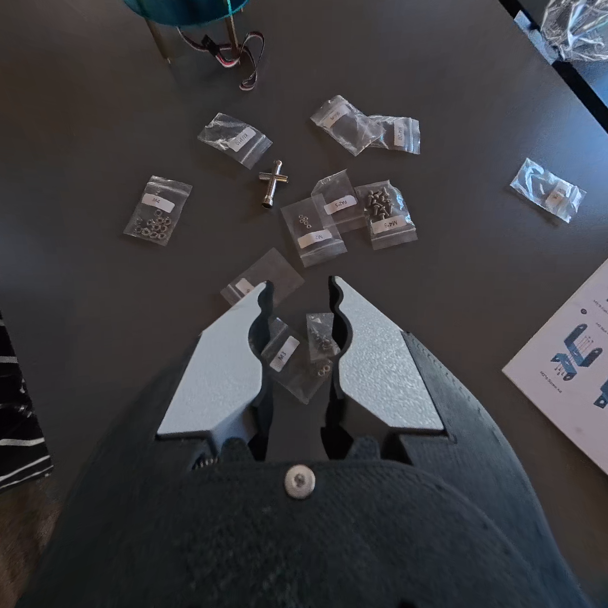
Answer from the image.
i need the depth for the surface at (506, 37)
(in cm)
27.7

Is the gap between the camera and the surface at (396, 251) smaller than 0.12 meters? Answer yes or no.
No

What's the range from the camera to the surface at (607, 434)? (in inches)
8.0

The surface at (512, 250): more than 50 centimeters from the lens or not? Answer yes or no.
No

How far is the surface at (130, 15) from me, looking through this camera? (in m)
0.266

